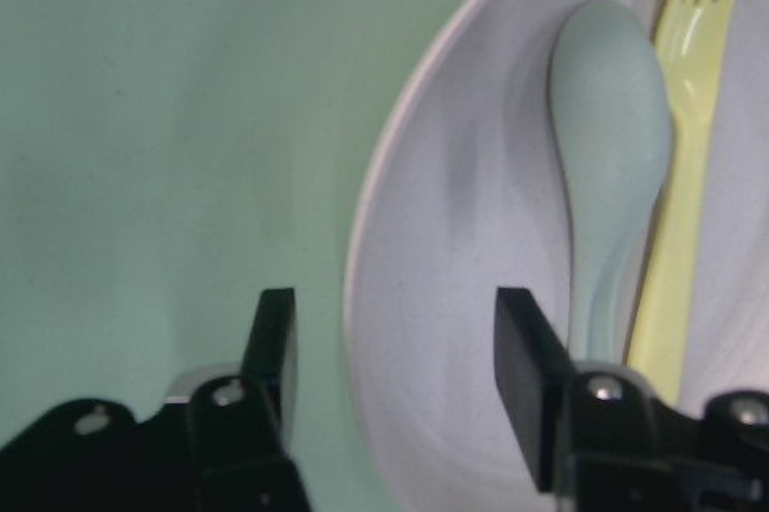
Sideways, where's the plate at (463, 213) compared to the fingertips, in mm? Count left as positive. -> -20
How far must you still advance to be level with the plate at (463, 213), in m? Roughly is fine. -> 0.05
